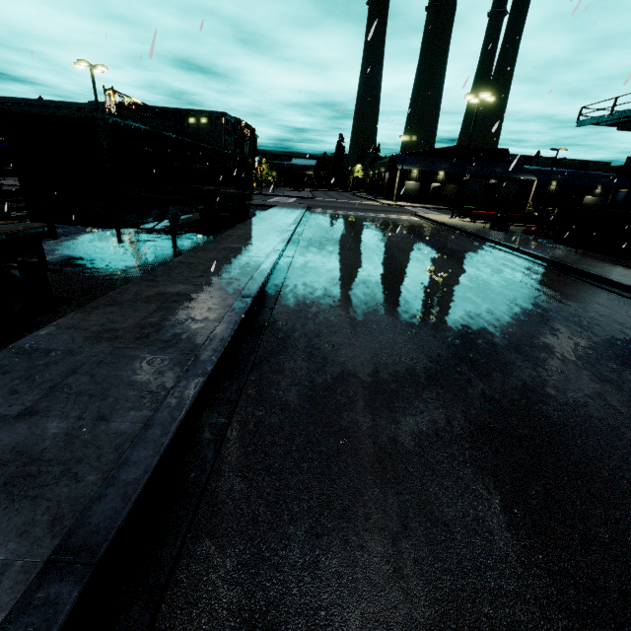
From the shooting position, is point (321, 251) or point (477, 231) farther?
point (477, 231)

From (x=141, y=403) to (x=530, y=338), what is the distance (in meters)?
7.00

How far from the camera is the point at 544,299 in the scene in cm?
907

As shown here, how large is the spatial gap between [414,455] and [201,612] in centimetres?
229

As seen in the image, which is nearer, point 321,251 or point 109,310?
point 109,310

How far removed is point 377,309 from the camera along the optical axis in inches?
289

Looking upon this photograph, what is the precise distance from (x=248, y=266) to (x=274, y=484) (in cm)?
686

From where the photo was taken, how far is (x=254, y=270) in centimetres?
862

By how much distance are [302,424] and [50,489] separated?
7.48ft

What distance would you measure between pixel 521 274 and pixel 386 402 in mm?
10467

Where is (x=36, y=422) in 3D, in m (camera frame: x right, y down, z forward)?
(-2.72, 1.05, 3.08)

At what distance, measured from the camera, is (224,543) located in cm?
245

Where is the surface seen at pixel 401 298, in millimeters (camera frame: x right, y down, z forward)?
(2245, -449, 8211)

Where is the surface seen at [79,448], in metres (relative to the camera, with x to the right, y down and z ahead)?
(-2.13, 1.20, 2.84)

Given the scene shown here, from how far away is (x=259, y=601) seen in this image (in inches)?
83.7

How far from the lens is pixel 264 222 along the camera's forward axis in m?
18.0

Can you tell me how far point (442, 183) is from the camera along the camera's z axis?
6053cm

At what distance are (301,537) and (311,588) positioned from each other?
35cm

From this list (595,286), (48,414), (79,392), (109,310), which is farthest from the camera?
(595,286)

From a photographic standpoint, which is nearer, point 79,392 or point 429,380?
point 79,392

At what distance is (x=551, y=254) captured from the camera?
48.7 ft

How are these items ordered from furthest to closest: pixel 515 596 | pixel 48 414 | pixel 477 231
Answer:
pixel 477 231 → pixel 48 414 → pixel 515 596

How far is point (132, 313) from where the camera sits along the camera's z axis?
555 centimetres
